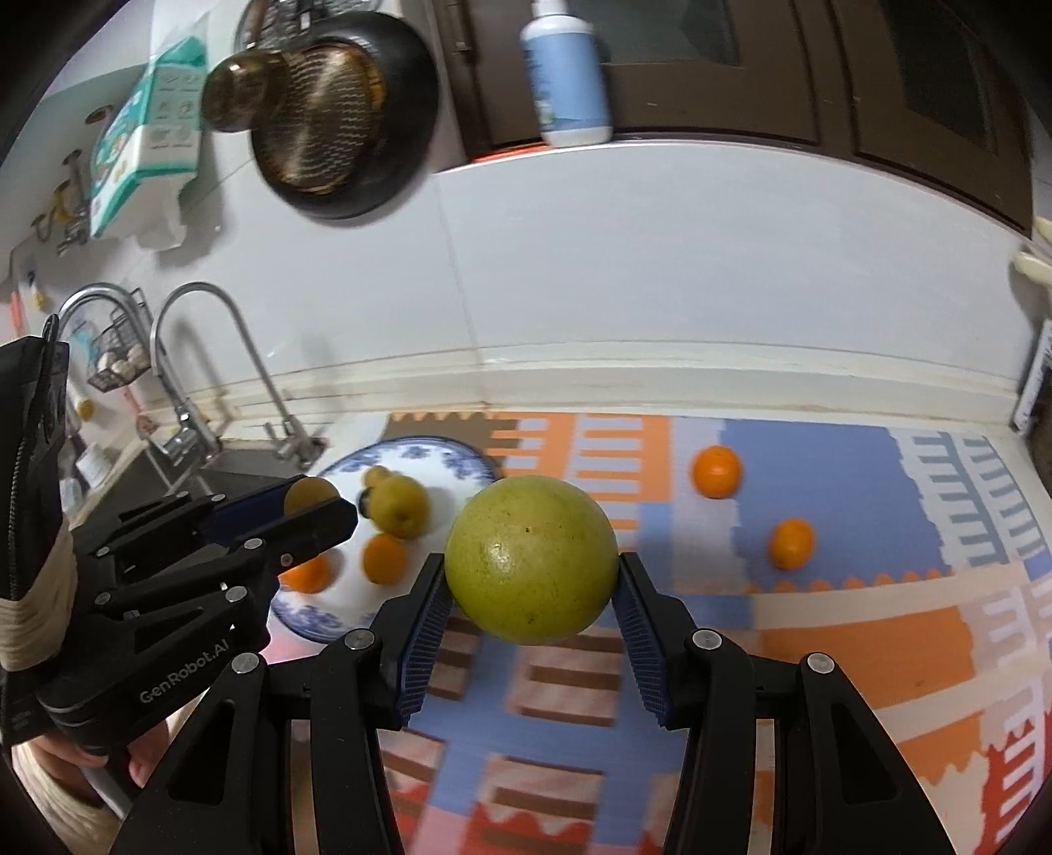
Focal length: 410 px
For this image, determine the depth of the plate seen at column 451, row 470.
From where the picture was taken, the plate seen at column 451, row 470 is about 346 millimetres away.
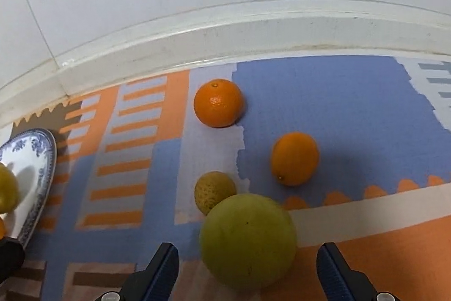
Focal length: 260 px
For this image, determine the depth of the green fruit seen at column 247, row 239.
From where the picture was taken, the green fruit seen at column 247, row 239 is about 109 millimetres away.
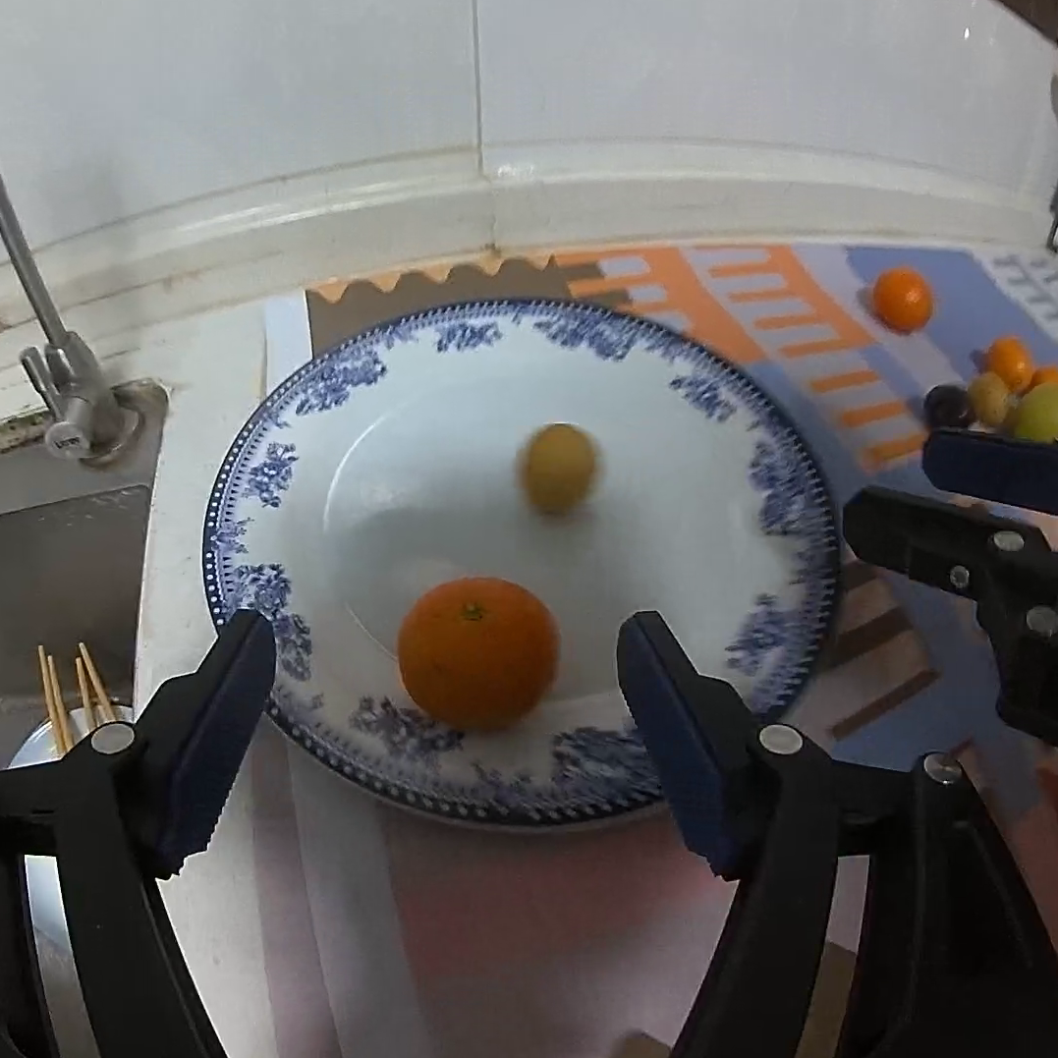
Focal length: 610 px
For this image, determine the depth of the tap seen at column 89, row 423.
From where the picture was taken, the tap seen at column 89, row 423 is about 232 millimetres away.
